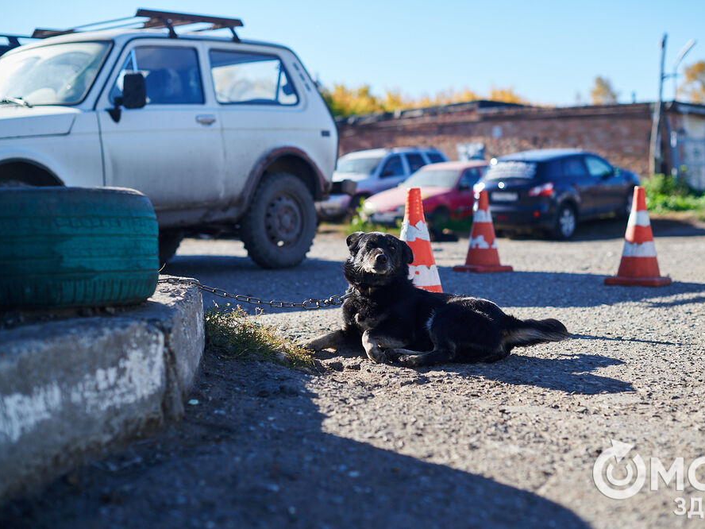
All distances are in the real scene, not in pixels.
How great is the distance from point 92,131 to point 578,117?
1904 centimetres

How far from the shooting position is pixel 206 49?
767 centimetres

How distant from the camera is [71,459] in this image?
2556 mm

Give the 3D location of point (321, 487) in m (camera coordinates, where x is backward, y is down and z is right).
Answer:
(-2.55, 0.80, -0.11)

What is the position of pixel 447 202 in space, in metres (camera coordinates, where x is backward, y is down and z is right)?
(-15.29, -1.35, 2.05)

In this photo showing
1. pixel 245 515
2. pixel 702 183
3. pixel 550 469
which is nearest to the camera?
pixel 245 515

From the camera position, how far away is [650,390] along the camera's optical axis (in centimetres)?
380

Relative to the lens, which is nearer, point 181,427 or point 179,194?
point 181,427

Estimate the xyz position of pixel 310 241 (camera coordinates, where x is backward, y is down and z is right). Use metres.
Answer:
(-8.69, -0.28, -0.51)

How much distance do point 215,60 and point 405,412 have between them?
5560 mm

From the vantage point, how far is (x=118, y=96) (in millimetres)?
6664

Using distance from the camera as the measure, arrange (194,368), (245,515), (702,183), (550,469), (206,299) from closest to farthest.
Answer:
(245,515), (550,469), (194,368), (206,299), (702,183)

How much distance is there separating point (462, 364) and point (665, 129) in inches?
767

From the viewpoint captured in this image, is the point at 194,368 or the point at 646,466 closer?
the point at 646,466

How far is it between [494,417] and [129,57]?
5.28 m

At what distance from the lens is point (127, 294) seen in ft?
10.1

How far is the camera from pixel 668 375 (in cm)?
410

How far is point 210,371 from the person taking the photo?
12.5ft

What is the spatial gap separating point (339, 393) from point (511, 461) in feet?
3.66

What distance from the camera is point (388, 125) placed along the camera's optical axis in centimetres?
2652

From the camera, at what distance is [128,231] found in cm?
311

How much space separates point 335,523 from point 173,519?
20.5 inches

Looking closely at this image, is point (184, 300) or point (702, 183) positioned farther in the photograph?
point (702, 183)
